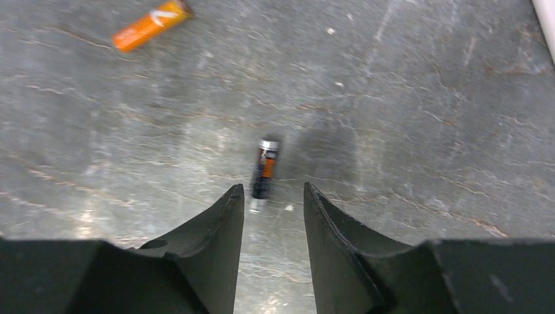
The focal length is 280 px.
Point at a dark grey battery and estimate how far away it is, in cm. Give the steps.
Location: (268, 146)
Opposite edges: (255, 210), (271, 136)
Span in the image = √((271 − 255)² + (210 − 136)²) = 76 px
True span ≈ 4.6 cm
Depth = focal length × true span / span in the image = 280 × 4.6 / 76 = 16.9 cm
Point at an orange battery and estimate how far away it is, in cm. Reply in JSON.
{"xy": [125, 36], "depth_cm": 14.7}
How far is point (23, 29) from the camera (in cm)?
16.4
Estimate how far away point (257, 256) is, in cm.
17.5
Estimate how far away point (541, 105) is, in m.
0.132
